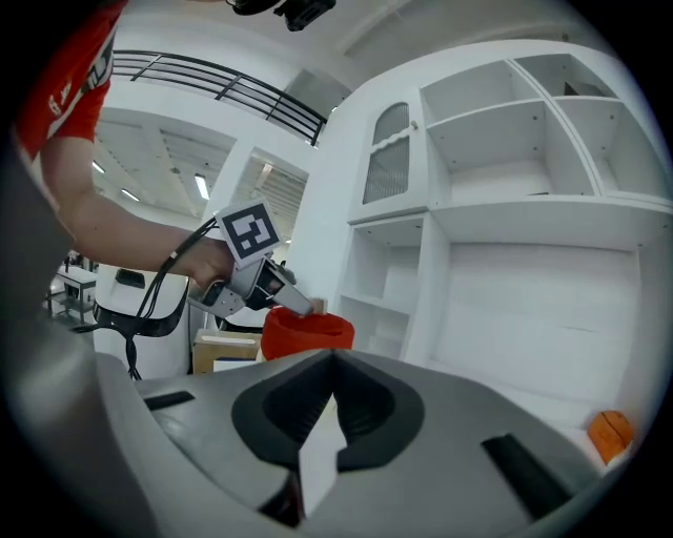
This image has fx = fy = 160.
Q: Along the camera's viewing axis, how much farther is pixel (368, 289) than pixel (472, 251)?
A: 0.185 m.
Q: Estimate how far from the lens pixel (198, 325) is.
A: 1.142 m.
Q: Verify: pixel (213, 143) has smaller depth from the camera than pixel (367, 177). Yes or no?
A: No.
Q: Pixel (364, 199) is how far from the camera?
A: 0.512 m.
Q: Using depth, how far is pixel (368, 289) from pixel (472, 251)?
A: 0.388 m.
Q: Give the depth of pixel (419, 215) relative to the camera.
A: 0.360 m.
